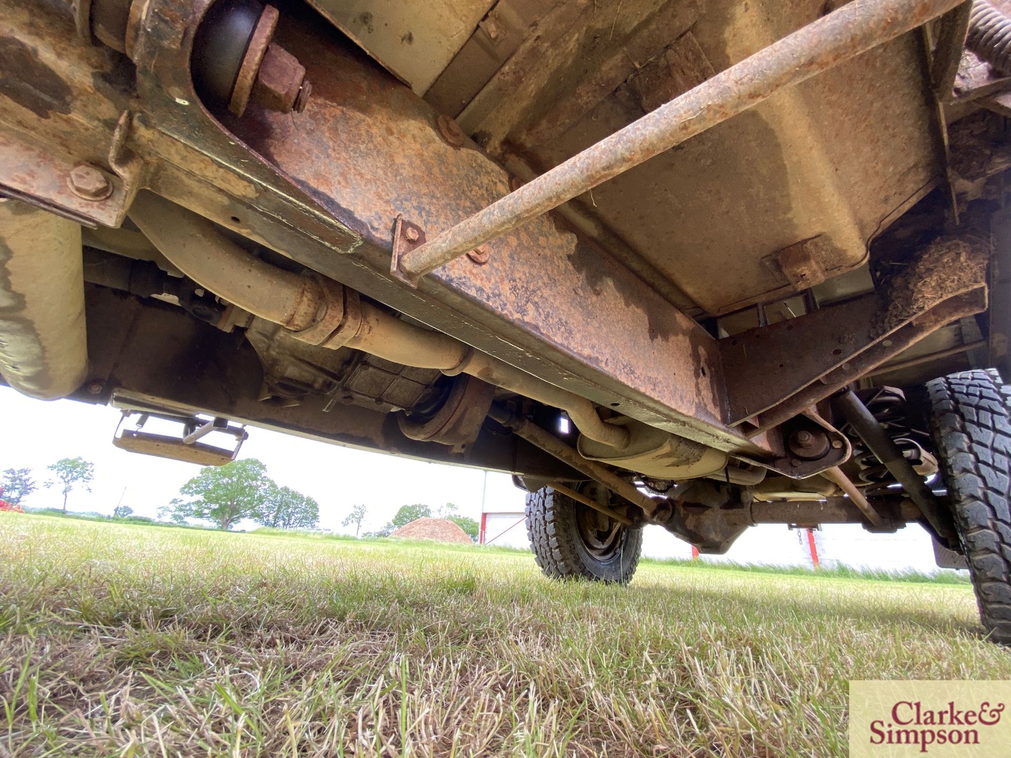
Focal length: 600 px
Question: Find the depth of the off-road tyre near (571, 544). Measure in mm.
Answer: 2515 mm

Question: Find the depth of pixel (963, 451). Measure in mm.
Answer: 1653 mm

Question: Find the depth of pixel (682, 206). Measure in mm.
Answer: 1220 mm

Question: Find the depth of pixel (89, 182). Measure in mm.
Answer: 819 mm

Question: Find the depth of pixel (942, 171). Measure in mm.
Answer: 1217 mm

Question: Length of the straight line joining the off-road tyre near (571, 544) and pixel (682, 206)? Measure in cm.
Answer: 167.0 cm

